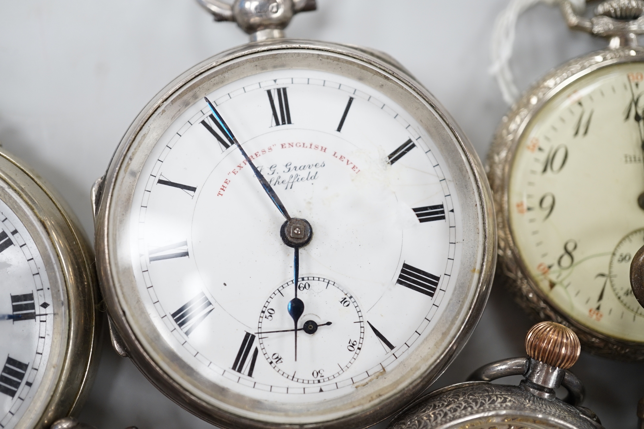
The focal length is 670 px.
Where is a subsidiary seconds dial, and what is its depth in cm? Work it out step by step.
Location: (315, 329)
Edge pixels: (267, 357), (358, 306)
Apparent size = sqrt((358 - 267)^2 + (357 - 306)^2) = 104 px
Physical size: about 1.4 cm
Distance = focal length * physical size / apparent size = 670 * 1.4 / 104 = 9.0 cm
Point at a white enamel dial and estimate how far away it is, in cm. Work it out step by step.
Location: (248, 255)
Edge pixels: (158, 326), (433, 144)
Apparent size = sqrt((433 - 158)^2 + (326 - 144)^2) = 330 px
Physical size: about 4.6 cm
Distance = focal length * physical size / apparent size = 670 * 4.6 / 330 = 9.3 cm
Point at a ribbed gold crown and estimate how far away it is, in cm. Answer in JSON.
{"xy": [552, 345], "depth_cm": 8.9}
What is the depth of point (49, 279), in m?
0.094
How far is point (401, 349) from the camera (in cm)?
9.3
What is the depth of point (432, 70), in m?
0.113
